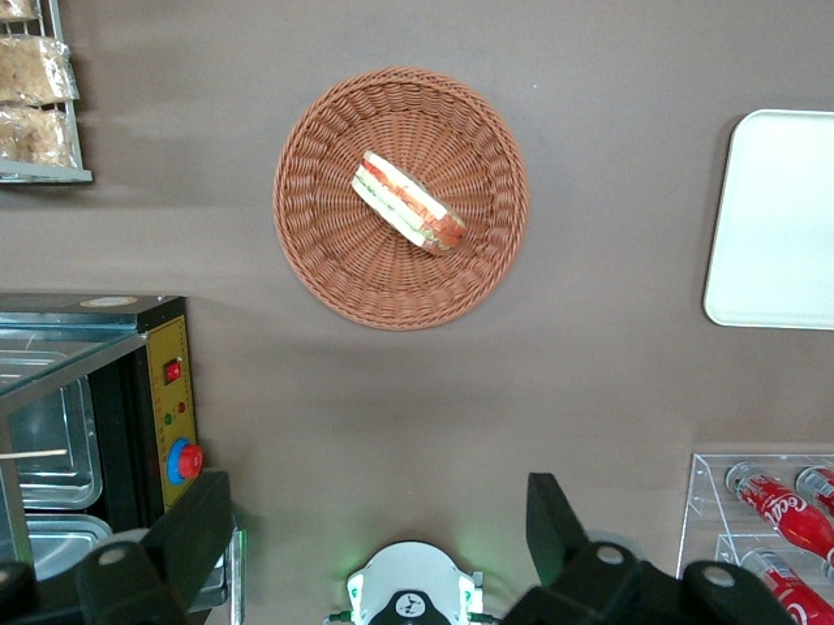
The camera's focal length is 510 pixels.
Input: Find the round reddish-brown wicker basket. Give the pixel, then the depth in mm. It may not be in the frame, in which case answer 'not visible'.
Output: (326, 261), 627 mm
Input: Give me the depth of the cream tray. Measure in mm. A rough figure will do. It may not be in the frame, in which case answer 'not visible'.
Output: Close to 630 mm.
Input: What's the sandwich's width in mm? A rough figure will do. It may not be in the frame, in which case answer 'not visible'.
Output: roughly 51 mm
